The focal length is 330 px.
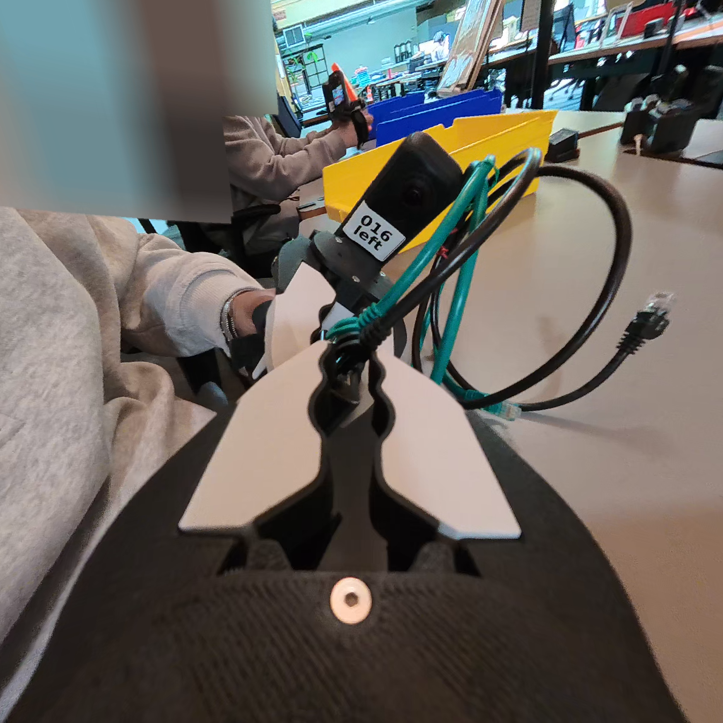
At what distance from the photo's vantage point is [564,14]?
3.858 metres

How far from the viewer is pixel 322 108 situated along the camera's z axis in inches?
181.41

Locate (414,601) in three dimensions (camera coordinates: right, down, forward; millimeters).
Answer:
(8, 37, 50)

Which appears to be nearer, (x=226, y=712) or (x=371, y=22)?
(x=226, y=712)

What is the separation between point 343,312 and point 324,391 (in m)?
0.131

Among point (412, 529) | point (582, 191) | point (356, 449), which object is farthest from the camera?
point (582, 191)

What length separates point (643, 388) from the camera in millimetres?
231

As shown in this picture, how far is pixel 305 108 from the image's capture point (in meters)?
4.836

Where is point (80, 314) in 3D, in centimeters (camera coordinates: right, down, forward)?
(-18.6, -3.1, 21.7)

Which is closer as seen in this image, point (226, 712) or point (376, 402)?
point (226, 712)

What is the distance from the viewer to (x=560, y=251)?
39.5cm

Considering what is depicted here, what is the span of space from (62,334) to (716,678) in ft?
1.146

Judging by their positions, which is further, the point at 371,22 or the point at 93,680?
the point at 371,22

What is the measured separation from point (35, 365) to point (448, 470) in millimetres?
226

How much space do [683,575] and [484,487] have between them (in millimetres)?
156

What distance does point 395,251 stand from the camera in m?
0.249

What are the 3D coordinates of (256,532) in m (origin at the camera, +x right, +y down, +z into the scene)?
(-0.020, 0.033, 0.062)

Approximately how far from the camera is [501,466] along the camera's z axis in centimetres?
7.9

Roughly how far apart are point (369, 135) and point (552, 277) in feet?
3.434

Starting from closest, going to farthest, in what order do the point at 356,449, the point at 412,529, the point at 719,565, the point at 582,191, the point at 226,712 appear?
the point at 226,712
the point at 412,529
the point at 719,565
the point at 356,449
the point at 582,191

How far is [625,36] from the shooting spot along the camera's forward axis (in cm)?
216.4

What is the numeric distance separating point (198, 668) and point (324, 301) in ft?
0.538

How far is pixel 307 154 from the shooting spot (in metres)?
0.997
